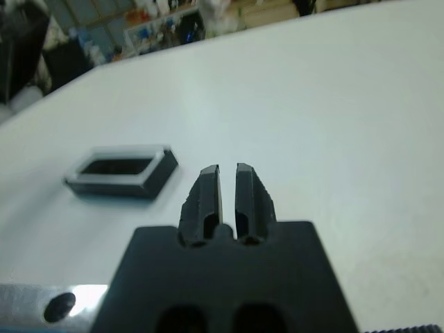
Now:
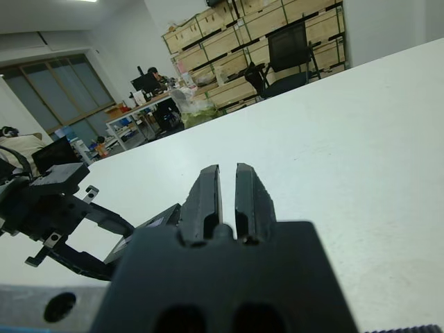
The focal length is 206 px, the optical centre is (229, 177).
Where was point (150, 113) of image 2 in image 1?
[173, 26]
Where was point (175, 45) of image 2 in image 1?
out of view
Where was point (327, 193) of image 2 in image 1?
[347, 141]
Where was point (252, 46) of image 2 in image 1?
out of view
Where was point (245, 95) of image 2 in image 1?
hidden
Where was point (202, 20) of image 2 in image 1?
out of view
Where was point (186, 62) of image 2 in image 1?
out of view
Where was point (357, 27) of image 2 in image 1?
out of view
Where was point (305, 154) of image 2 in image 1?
[334, 88]
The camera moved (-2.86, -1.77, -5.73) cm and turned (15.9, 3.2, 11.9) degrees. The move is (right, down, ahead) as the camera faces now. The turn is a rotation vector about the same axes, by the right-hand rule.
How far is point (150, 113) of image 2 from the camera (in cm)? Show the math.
In image 1: (173, 26)
Lens distortion: small
With the camera's turn undone = (173, 26) rotated by (-15.9, -3.2, -11.9) degrees = (148, 112)
Disparity in x = 148 − 150 = -2 px, too small to triangulate
Depth by eye ≈ 405.6 cm
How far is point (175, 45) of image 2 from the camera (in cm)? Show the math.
In image 1: out of view, so can't triangulate
Depth by eye ≈ 264.3 cm
